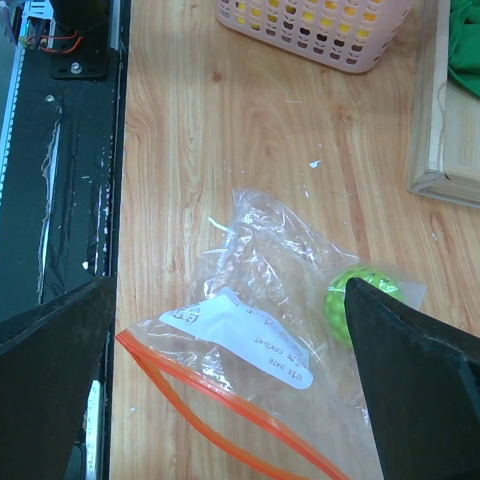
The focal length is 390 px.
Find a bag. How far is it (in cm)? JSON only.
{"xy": [253, 360], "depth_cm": 30.2}
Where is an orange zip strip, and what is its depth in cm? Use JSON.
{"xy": [151, 360], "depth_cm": 30.2}
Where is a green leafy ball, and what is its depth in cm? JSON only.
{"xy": [333, 302], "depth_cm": 35.0}
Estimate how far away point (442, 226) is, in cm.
44.6
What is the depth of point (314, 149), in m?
0.473
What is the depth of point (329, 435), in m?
0.362
